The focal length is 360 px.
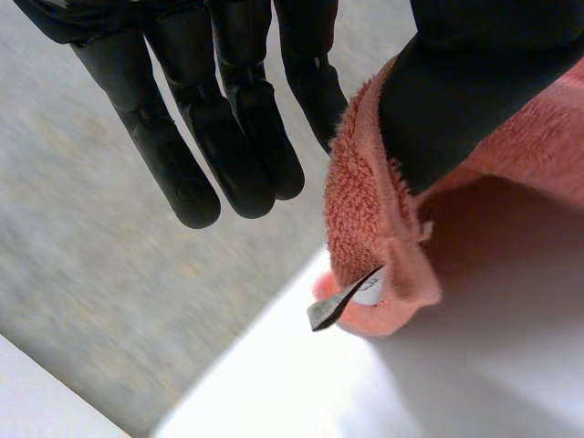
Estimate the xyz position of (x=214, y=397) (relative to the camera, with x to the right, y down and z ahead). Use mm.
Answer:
(-112, 252, 512)

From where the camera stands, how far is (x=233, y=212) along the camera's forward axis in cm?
62.4

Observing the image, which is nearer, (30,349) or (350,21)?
(30,349)

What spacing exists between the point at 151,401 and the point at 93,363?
0.11 meters

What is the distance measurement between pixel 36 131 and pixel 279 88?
400 mm

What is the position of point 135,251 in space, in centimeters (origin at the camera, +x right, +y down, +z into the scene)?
(-26.0, 4.8, 58.9)

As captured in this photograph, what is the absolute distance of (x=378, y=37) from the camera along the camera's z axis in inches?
26.94

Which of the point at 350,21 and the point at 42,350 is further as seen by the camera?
the point at 350,21

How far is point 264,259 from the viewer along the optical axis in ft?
2.09

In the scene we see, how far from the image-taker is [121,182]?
584 millimetres

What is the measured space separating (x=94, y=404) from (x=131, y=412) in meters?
0.06

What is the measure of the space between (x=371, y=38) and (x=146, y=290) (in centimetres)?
61.6

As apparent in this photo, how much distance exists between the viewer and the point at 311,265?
634mm

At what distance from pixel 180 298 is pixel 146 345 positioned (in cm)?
9.3

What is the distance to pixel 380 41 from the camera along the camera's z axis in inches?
27.00

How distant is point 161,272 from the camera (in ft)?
1.96

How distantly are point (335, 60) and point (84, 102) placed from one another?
1.439ft

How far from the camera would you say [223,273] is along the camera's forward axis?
620 mm

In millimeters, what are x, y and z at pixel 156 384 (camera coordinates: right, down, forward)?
(-228, 272, 596)

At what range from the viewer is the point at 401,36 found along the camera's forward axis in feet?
2.28
